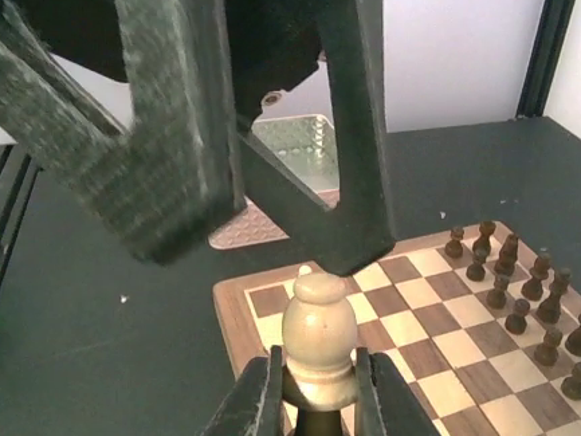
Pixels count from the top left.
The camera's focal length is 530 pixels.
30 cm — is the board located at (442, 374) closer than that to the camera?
Nope.
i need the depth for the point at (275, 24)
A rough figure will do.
The camera is 13 cm from the point at (275, 24).
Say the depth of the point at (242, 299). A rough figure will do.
Its depth is about 43 cm.
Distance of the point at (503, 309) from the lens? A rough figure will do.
Close to 42 cm.
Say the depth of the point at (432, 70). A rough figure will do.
Depth: 77 cm.
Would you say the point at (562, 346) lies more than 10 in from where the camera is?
Yep.
